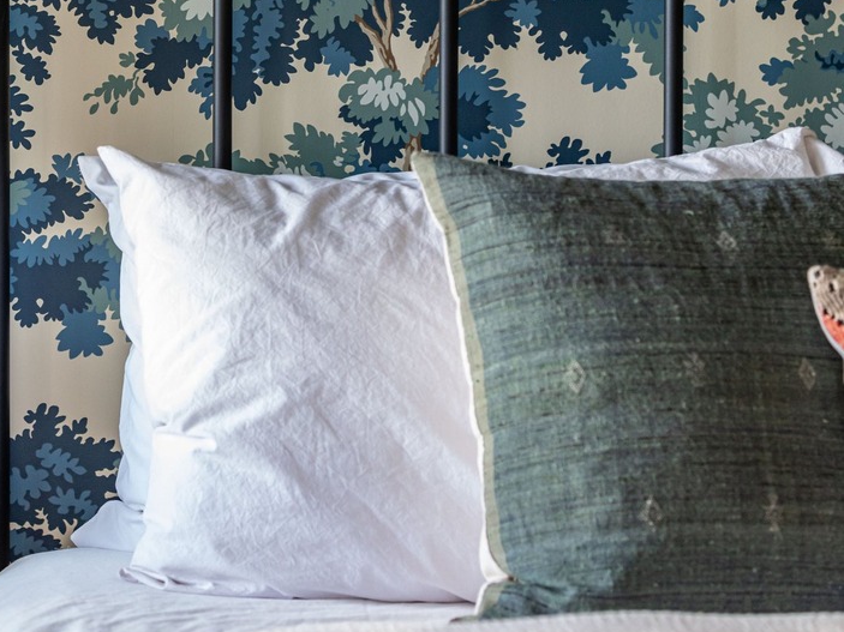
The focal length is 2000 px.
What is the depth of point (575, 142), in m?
2.166
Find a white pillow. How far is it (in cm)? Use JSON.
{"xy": [343, 342], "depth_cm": 179.9}
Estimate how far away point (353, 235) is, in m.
1.875
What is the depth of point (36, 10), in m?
2.115
